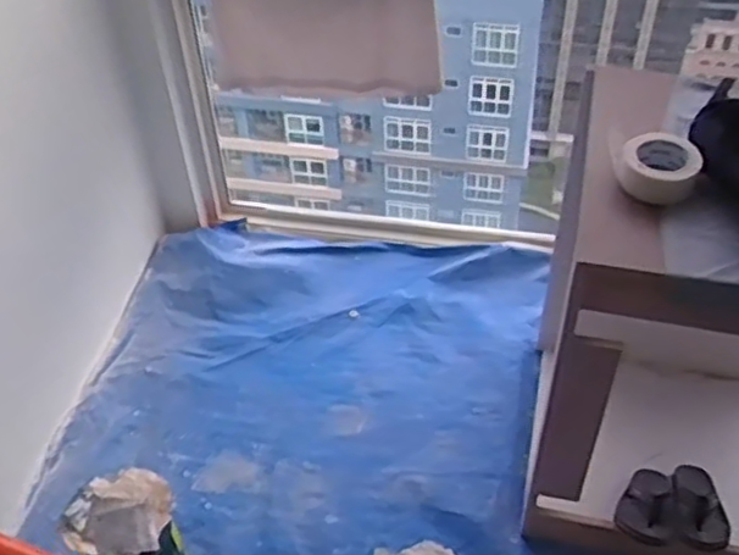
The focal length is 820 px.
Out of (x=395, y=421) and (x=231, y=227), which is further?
(x=231, y=227)

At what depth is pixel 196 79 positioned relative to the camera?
1995 mm

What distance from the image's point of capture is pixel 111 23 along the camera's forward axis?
1.821 m

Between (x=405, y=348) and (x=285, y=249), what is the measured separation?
1.392 feet

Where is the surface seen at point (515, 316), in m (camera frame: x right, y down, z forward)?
(0.366, 0.098, 2.058)

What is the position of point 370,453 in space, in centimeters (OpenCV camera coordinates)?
(0.2, 38.7, 182.9)

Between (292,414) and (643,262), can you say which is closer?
(643,262)

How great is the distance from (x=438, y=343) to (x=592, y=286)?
88.3 cm

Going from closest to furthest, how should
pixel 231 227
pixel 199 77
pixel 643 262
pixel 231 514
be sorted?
1. pixel 643 262
2. pixel 231 514
3. pixel 199 77
4. pixel 231 227

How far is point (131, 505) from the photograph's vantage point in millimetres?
1484

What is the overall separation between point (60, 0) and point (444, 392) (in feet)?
3.923

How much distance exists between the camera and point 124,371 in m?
1.970

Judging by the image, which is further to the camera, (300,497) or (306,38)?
(306,38)

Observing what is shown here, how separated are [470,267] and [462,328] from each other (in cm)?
15.6

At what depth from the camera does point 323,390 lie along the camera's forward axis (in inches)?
75.11

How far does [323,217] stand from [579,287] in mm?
1214

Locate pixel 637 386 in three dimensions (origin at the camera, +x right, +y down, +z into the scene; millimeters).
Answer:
(655, 266, 2000)

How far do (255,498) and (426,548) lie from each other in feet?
1.216

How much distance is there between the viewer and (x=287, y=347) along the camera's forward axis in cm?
194.6

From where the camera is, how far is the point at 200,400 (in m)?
1.855

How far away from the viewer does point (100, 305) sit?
2.021m

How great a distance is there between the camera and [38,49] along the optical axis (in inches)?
70.52

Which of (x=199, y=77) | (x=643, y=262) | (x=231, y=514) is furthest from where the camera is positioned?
(x=199, y=77)
